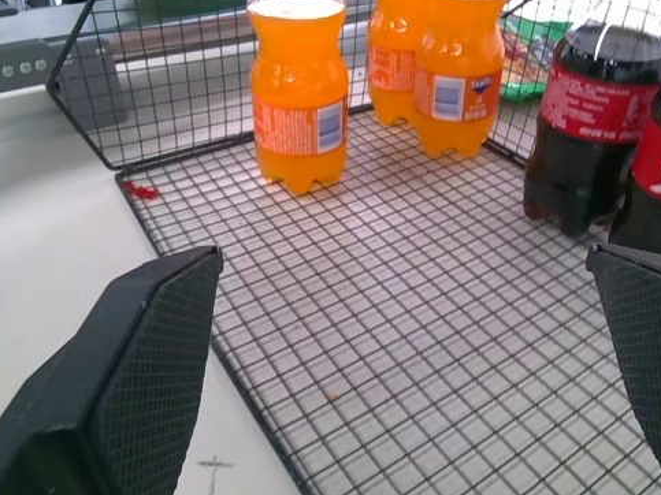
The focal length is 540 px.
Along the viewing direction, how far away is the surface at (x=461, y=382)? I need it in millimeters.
252
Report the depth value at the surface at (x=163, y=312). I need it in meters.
0.075
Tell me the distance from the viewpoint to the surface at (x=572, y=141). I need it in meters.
0.289
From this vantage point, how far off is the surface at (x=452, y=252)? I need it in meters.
0.327
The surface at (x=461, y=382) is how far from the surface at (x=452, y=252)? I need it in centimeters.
9.7
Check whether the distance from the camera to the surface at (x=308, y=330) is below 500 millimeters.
Yes.
